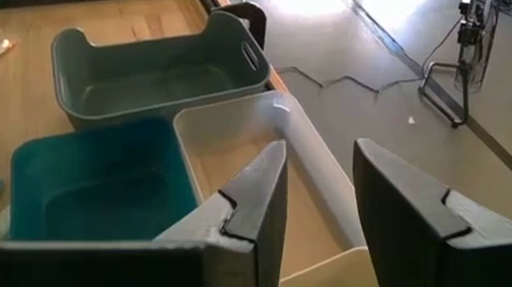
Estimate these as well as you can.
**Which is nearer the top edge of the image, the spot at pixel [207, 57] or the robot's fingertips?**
the spot at pixel [207, 57]

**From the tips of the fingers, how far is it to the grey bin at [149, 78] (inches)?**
16.6

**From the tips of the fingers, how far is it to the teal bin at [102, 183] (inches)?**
13.4

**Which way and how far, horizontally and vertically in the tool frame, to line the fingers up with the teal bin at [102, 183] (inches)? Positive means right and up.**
-7.4, -6.6

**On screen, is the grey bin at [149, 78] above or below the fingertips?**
above

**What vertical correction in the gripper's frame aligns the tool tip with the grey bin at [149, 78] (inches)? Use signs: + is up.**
-4.3

